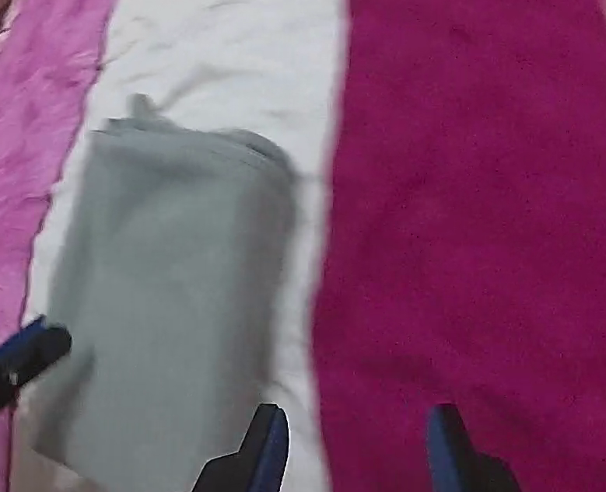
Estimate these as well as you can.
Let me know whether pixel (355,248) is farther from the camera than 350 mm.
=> No.
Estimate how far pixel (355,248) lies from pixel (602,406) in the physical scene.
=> 137 mm.
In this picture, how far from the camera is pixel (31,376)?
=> 212 mm.
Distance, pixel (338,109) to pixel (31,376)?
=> 223 mm.
